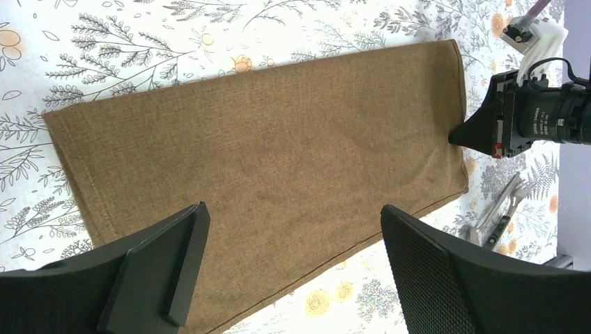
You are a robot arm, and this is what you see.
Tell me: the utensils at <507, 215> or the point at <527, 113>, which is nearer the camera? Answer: the point at <527, 113>
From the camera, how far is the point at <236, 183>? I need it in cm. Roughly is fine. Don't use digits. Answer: twenty-nine centimetres
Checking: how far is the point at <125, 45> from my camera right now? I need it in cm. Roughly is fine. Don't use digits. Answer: twenty-four centimetres
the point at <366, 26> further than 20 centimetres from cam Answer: yes
